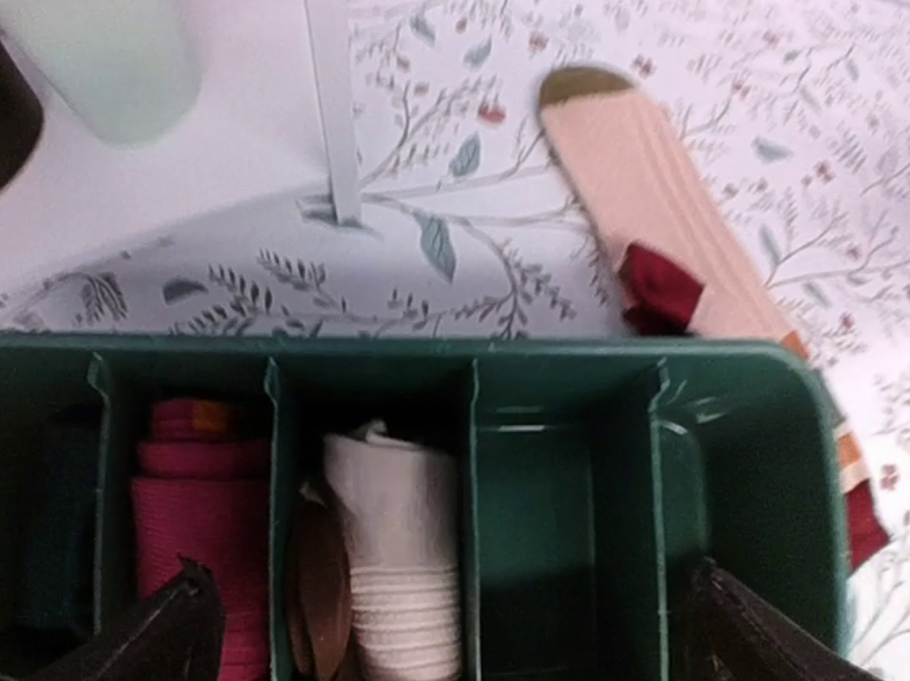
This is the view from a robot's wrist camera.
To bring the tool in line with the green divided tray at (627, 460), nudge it right.
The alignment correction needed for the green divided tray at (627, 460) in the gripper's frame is 6 centimeters to the right and 4 centimeters down.
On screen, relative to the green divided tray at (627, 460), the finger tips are lower.
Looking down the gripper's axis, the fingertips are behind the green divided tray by 9 centimeters.
